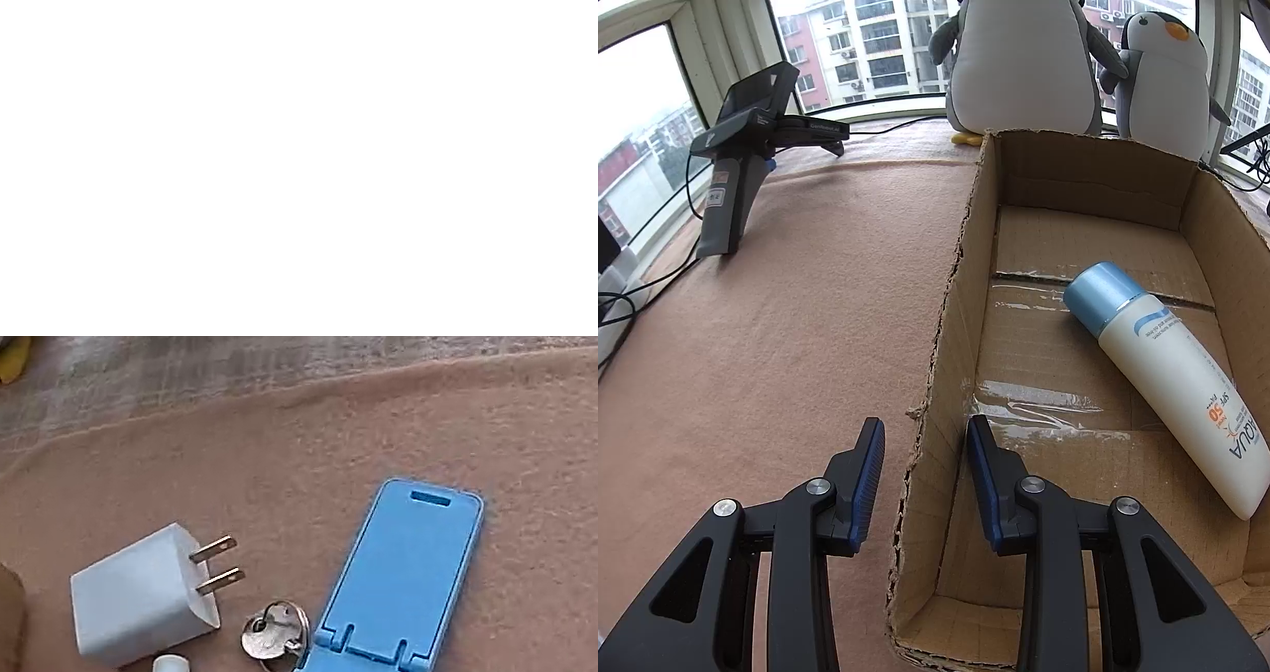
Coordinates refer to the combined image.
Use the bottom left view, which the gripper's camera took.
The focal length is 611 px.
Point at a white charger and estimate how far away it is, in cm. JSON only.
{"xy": [137, 607], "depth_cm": 18.3}
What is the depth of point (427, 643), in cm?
17.4
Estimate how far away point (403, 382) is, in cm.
23.0
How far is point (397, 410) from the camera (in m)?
0.224
